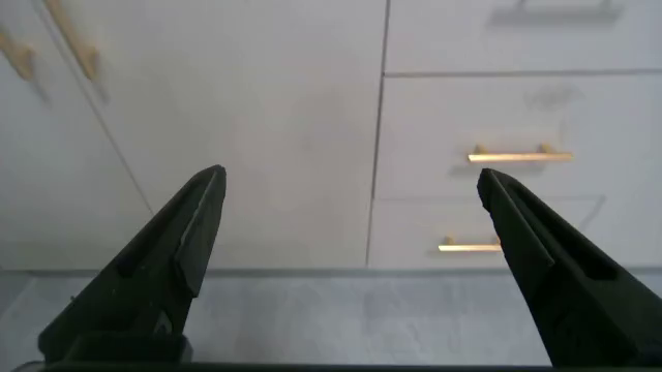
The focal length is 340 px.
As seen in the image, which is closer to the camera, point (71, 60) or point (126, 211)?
point (71, 60)

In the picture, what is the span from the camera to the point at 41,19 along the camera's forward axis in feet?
1.43

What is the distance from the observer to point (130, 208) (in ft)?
2.38

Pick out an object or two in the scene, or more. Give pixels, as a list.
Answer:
- drawers [517, 114]

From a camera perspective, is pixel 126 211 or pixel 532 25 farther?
pixel 126 211

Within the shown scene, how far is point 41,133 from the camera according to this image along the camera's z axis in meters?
0.57

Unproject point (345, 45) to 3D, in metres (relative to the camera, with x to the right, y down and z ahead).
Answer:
(0.022, -0.192, 0.464)

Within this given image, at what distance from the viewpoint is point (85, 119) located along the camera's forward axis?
55.4 cm

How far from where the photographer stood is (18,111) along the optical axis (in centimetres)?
53.8

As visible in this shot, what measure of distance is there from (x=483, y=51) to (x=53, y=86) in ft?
2.08

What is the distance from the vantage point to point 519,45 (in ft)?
1.50

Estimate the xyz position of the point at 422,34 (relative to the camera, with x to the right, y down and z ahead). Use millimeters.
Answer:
(124, -201, 449)

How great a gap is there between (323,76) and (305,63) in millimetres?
32

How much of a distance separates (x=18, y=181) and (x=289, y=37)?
0.62 metres

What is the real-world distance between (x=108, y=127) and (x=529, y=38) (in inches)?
26.11

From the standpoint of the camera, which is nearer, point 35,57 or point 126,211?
point 35,57

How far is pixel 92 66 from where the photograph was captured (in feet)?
1.60

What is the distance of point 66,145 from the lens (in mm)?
592
